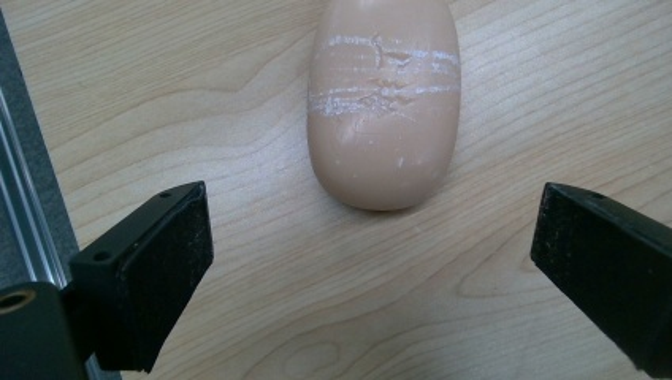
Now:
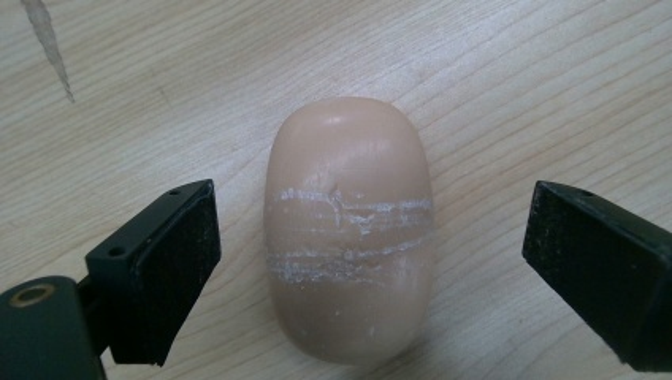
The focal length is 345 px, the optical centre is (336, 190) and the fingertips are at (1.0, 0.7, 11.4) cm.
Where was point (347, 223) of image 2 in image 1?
[386, 63]
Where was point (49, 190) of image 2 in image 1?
[117, 57]
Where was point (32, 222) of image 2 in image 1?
[98, 84]
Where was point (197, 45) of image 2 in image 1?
out of view
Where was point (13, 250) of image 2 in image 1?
[78, 107]
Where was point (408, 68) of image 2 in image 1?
out of view
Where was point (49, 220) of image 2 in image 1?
[113, 83]
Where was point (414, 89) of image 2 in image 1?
out of view
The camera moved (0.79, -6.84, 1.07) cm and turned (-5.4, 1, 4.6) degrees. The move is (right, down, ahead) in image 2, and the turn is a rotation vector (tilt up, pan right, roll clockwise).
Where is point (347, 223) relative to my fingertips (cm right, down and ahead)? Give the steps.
Match in image 1: (386, 63)
Lens distortion: small
Corrected for the turn = (386, 63) rotated by (5.4, -1, -4.6) degrees = (370, 21)
Shift in y = 21 - 223 = -202 px
Pixels from centre = 21 - 190 = -169 px
Depth = (focal length * move down - pixels from centre * move ahead) / shift = (345 * (-6.84) - (-169) * 1.07) / (-202) = (-2359.8 - (-180.83)) / (-202) = -2178.97 / (-202) = 10.8 cm
Right of the camera = (x - centre x) * depth / focal length = (347 - 336) * 10.8 / 345 = 0.3 cm
Down from the camera = (y - centre y) * depth / focal length = (223 - 190) * 10.8 / 345 = 1.0 cm
Offset = (right, down, depth) - fingertips = (0.3, 1.0, 10.8) - (1.0, 0.7, 11.4) = (-0.7, 0.3, -0.6) cm
Is that point where the fingertips would close? yes
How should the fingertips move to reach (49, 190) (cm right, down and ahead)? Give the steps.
Match in image 1: (117, 57)
Lens distortion: small
Corrected for the turn = (117, 57) rotated by (5.4, -1, -4.6) degrees = (88, 36)
Shift in y = 36 - 190 = -154 px
Pixels from centre = 36 - 190 = -154 px
Depth = (focal length * move down - pixels from centre * move ahead) / shift = (345 * (-6.84) - (-154) * 1.07) / (-154) = (-2359.8 - (-164.78)) / (-154) = -2195.02 / (-154) = 14.3 cm
Right of the camera = (x - centre x) * depth / focal length = (49 - 336) * 14.3 / 345 = -11.9 cm
Down from the camera = (y - centre y) * depth / focal length = (190 - 190) * 14.3 / 345 = 0.0 cm
Offset = (right, down, depth) - fingertips = (-11.9, 0.0, 14.3) - (1.0, 0.7, 11.4) = (-12.9, -0.7, 2.9) cm
Is that point where the fingertips would close? no
